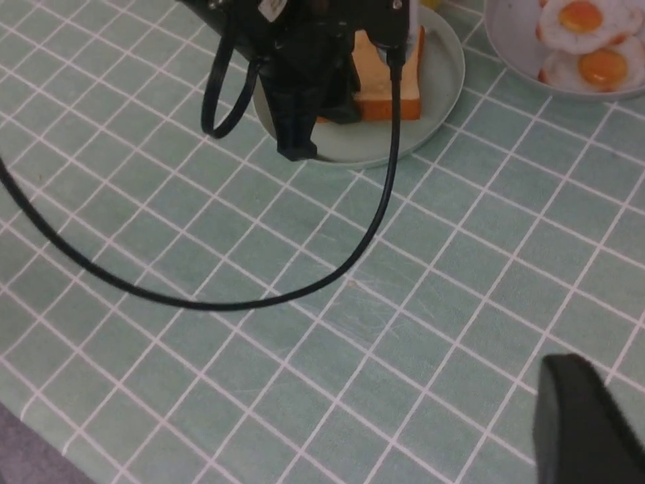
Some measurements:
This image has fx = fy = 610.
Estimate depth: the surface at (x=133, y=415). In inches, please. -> It's about 18.0 in away.
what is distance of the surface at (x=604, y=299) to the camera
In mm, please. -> The depth is 418 mm.
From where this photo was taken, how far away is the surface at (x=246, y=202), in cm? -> That's 53.0 cm.
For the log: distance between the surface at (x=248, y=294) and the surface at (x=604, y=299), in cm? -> Estimated: 26.6 cm.
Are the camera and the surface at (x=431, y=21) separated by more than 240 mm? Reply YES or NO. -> YES.
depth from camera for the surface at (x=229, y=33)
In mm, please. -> Depth: 378 mm.
